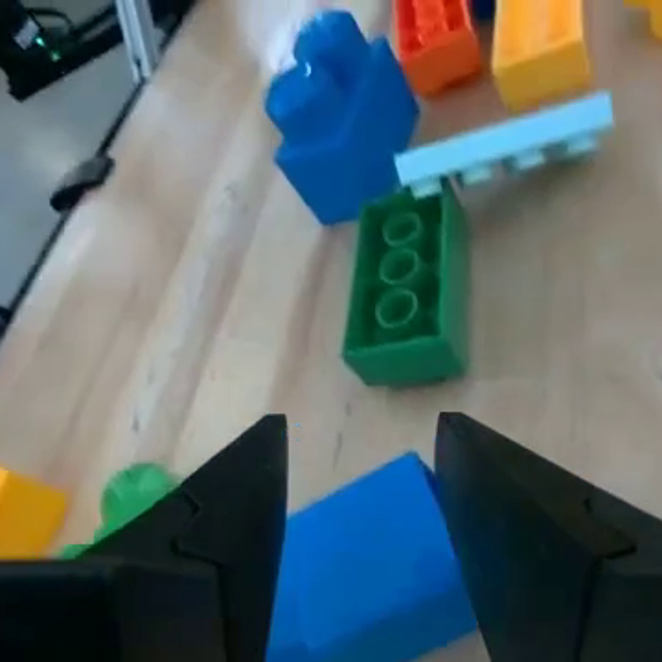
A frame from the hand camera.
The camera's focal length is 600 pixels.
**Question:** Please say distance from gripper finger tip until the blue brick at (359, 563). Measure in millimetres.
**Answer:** 37

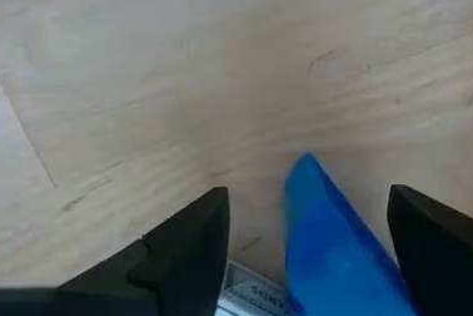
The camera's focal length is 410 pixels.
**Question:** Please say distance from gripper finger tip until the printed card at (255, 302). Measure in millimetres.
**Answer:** 34

